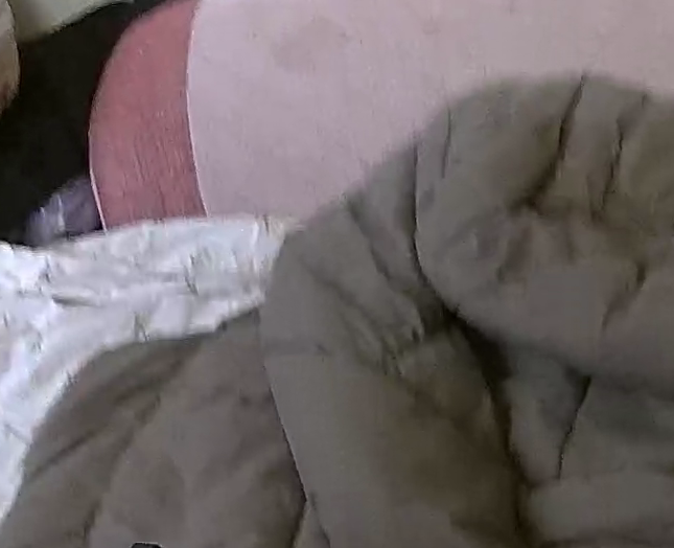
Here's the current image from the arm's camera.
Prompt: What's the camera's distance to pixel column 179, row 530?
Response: Roughly 16.2 centimetres

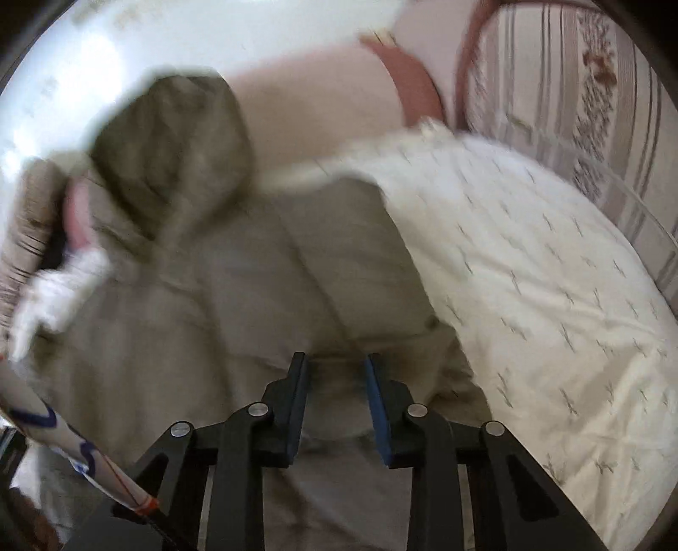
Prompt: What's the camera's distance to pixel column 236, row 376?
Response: Roughly 12.8 centimetres

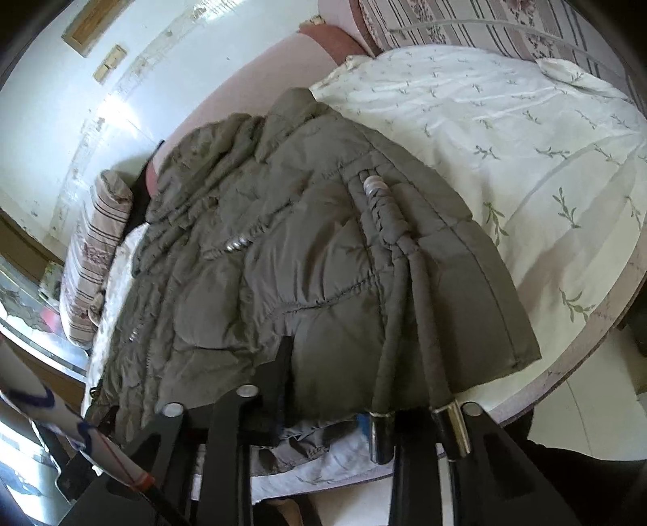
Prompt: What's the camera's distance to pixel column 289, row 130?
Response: Roughly 27.8 centimetres

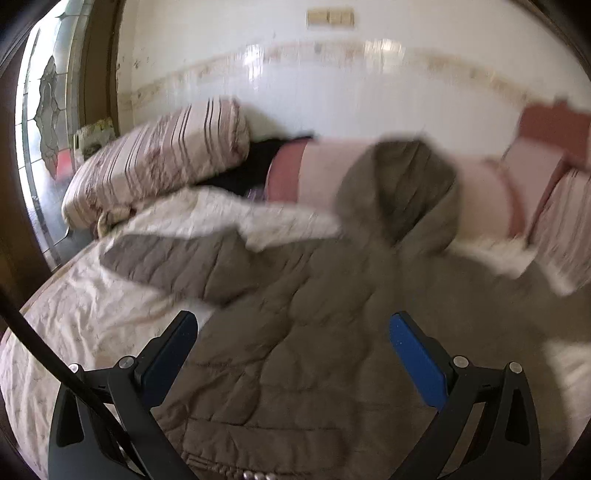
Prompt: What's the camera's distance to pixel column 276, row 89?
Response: Roughly 67.2 centimetres

